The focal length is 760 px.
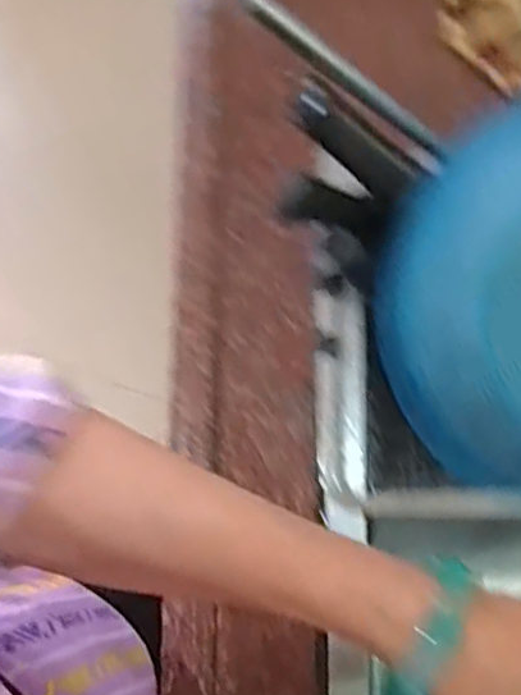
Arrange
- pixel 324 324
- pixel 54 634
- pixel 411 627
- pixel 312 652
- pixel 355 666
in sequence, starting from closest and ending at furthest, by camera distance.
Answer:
pixel 411 627
pixel 54 634
pixel 312 652
pixel 324 324
pixel 355 666

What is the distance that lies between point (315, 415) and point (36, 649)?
21.6 centimetres

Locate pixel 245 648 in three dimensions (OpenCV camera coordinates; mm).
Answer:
(-10, 183, 440)

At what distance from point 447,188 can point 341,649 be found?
0.357 metres

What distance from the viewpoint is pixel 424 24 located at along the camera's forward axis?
0.594 m

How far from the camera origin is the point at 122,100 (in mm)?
2252

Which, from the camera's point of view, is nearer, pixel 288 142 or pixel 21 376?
pixel 21 376

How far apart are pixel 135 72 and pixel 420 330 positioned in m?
1.914

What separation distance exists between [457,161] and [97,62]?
1.883m

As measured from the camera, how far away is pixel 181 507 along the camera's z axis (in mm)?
269

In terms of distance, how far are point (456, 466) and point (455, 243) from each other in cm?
13.4

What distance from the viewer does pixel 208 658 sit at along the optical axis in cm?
44.1

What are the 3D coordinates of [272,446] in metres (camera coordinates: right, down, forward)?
(0.008, 0.065, 0.489)

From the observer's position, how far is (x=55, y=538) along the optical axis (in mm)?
274

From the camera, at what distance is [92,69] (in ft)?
7.184

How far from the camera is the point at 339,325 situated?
508 millimetres

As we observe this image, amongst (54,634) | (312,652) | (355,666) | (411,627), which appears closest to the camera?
(411,627)

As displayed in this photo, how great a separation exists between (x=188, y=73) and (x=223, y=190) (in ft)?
0.300

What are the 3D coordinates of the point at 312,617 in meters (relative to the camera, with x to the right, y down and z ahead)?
(0.019, 0.100, 0.269)

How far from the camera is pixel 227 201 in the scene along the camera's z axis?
57.5 cm

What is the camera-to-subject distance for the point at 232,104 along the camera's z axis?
582mm

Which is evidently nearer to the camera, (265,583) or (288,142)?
(265,583)

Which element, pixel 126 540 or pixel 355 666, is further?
pixel 355 666
